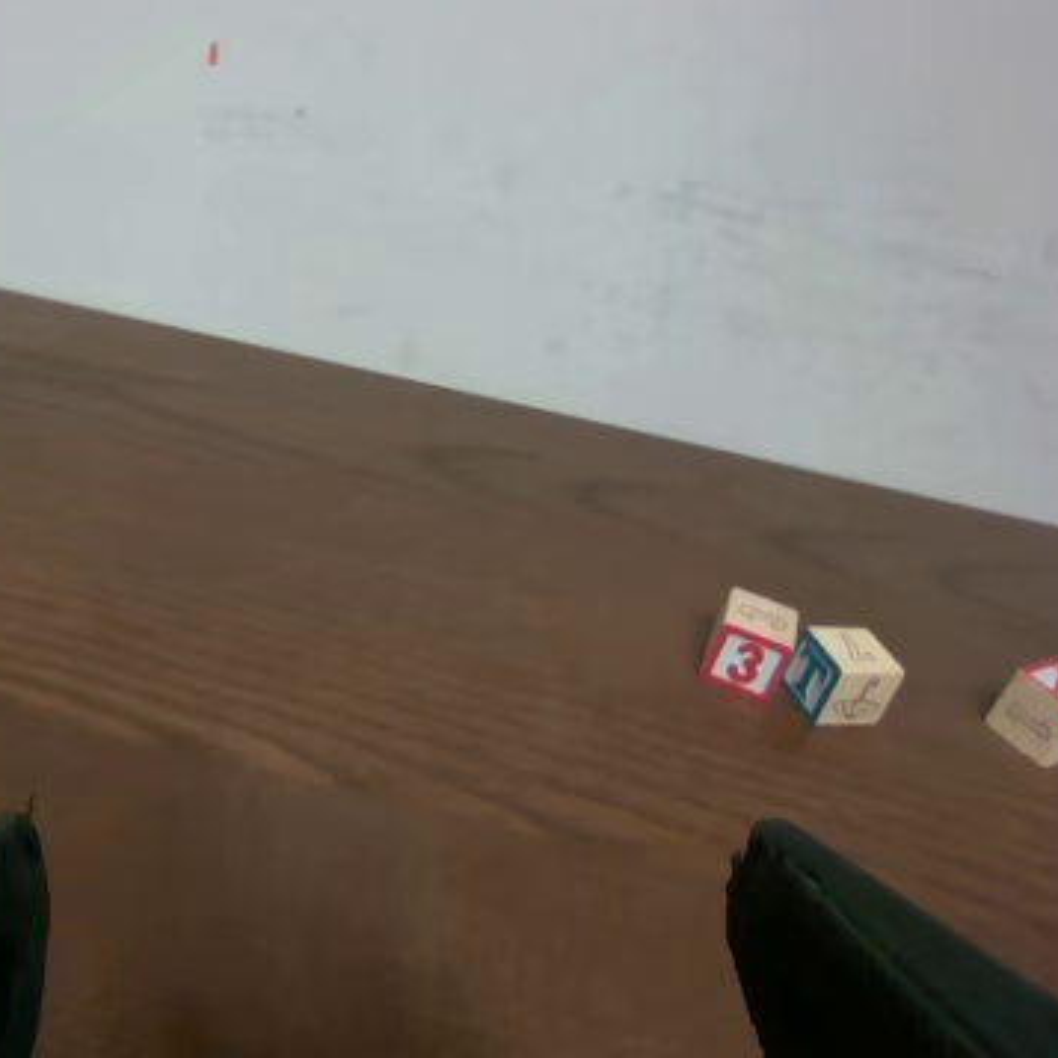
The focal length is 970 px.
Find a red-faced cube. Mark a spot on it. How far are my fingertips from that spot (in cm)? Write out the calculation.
Where the fingertips would meet: at (382, 867), depth: about 9.5 cm
Red-faced cube: at (757, 629), depth: about 39.1 cm
Ahead = object depth - fingertip depth = 39.1 - 9.5 = 29.6 cm
Right of the fingertips: about 14.9 cm
Down from the fingertips: about 0.8 cm
Total distance = sqrt(ahead^2 + right^2 + down^2) = sqrt(29.6^2 + 14.9^2 + 0.8^2) = 33.1 cm
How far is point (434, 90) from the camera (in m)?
0.531
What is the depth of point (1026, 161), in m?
0.506
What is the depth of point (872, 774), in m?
0.374
